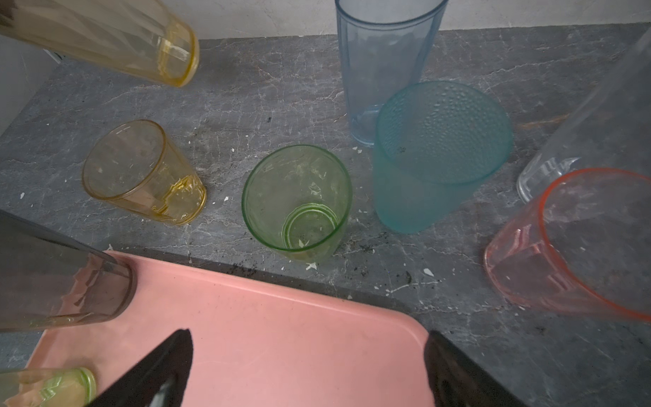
Question: Can you tell how far the point at (x=125, y=156) is from the camera, in cm? Return JSON.
Answer: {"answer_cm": 23.2}

Question: I want to know how far the point at (x=461, y=213) is from the point at (x=34, y=242). Measure in cm. Return JSON.
Answer: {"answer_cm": 36.3}

Question: Estimate the distance from the camera to the point at (x=84, y=157). Measure in cm. Return JSON.
Answer: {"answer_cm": 33.8}

Question: which of the point at (x=324, y=387) and the point at (x=461, y=213) does the camera see from farther away
Return JSON.
Answer: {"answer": "point at (x=461, y=213)"}

Question: Find which of the point at (x=206, y=234) and the point at (x=34, y=242) lies farther from the camera. Return JSON.
Answer: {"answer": "point at (x=206, y=234)"}

Question: How far is the point at (x=192, y=398) from where the picture was taken, in cm? Return JSON.
Answer: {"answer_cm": 20.1}

Question: I want to know how far the point at (x=84, y=157) is from the point at (x=192, y=398). Measure in cm. Return JSON.
Answer: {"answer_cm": 37.0}

Question: Between the point at (x=125, y=156) and the point at (x=324, y=387), how far is it, in cm? Return JSON.
Answer: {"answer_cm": 28.5}

